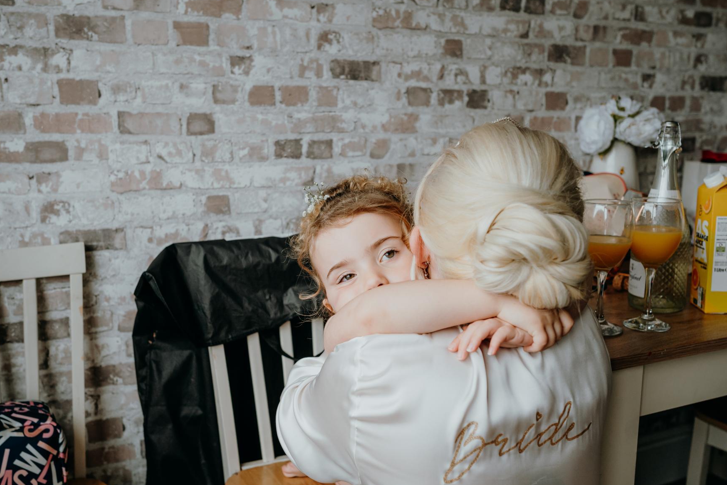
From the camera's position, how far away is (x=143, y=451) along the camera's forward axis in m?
1.79

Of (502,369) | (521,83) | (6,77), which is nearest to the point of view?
(502,369)

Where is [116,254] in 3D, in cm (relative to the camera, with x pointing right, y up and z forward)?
(-65, -3, 167)

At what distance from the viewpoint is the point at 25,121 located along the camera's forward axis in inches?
60.5

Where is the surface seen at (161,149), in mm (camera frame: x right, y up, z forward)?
(-530, 243, 1670)

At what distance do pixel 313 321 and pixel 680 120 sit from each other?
66.6 inches

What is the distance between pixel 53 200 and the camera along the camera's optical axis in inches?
62.4

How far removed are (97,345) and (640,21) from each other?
2101 mm

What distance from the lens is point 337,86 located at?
185 centimetres

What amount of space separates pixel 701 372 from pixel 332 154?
1.10m

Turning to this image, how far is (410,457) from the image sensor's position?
818 millimetres

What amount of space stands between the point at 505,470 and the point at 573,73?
67.4 inches

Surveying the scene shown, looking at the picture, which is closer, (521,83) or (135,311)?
(135,311)

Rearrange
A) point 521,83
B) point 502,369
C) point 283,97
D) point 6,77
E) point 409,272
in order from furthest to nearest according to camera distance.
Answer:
point 521,83
point 283,97
point 6,77
point 409,272
point 502,369

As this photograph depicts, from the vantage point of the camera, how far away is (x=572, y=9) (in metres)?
2.18

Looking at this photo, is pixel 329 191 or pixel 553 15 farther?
pixel 553 15

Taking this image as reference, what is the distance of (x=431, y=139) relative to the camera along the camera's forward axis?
201 cm

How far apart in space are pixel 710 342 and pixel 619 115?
105 centimetres

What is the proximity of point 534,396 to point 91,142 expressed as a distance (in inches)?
50.0

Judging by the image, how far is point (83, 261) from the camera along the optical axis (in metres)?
1.57

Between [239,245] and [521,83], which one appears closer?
[239,245]

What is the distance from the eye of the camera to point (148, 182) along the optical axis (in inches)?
65.7

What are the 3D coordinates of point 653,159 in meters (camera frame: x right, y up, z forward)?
(1.08, 0.31, 2.39)
